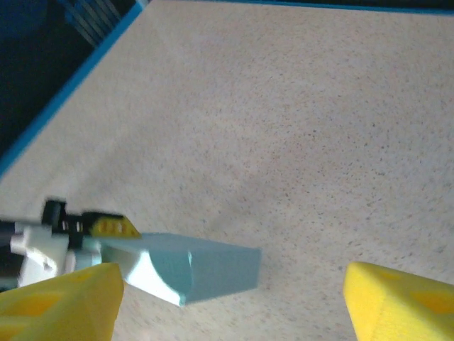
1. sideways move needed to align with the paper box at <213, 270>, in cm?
left 1.4 cm
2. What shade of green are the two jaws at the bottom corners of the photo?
The jaws aren't green; they are yellow.
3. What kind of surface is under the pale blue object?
A speckled, light-coloured surface
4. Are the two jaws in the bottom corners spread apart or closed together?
Spread apart
